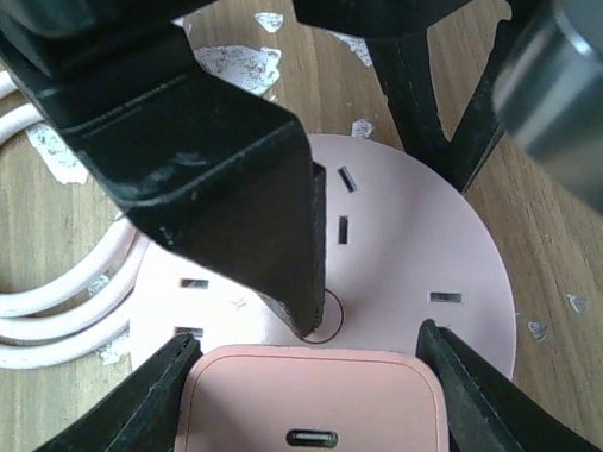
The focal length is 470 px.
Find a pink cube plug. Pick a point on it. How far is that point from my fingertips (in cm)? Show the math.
Where the fingertips would meet: at (312, 355), depth ~ 9.6 cm
Pink cube plug: at (309, 413), depth ~ 7.3 cm
Forward = object depth - fingertip depth = 7.3 - 9.6 = -2.3 cm
Right of the fingertips ~ -0.1 cm
Down from the fingertips ~ 0.1 cm
Straight-line distance = sqrt(forward**2 + right**2 + down**2) = sqrt((-2.3)**2 + (-0.1)**2 + 0.1**2) = 2.3 cm
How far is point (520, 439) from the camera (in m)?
0.060
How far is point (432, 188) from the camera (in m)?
0.125
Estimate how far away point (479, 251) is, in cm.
12.0
